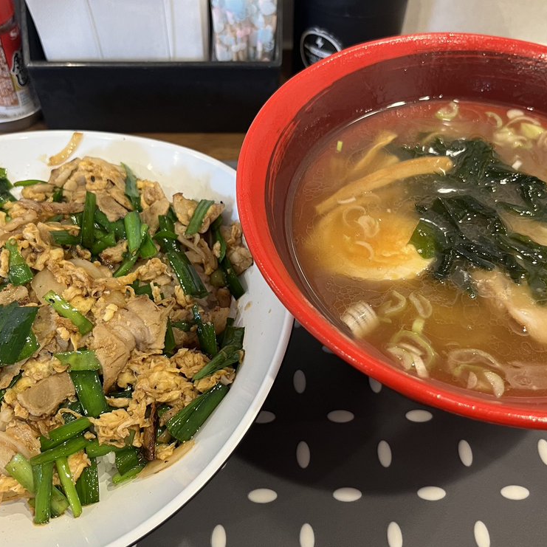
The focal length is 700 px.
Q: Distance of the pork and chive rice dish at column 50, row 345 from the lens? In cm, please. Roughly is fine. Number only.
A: 30
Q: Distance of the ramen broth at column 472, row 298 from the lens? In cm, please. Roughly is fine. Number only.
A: 28
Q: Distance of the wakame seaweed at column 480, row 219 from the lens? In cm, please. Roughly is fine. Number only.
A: 30
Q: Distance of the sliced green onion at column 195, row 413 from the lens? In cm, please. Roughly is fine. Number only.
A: 29
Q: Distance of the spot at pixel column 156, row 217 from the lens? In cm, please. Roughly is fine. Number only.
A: 35
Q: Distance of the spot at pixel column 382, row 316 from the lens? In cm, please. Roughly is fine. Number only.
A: 27
